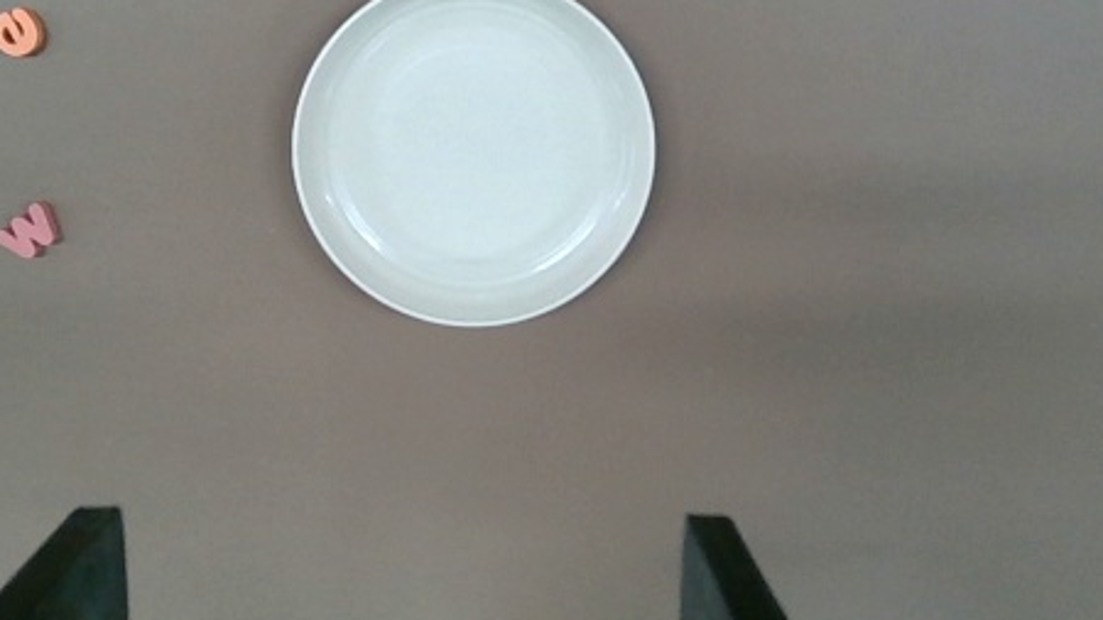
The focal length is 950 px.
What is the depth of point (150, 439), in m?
0.587
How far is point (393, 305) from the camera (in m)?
0.543
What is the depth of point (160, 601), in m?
0.613
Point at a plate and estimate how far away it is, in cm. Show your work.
Position in the image: (471, 118)
Endpoints: (292, 148), (653, 148)
Size in the image = 653 - 292 = 361 px
Real size: about 19.7 cm
Depth = focal length * real size / size in the image = 950 * 19.7 / 361 = 51.8 cm
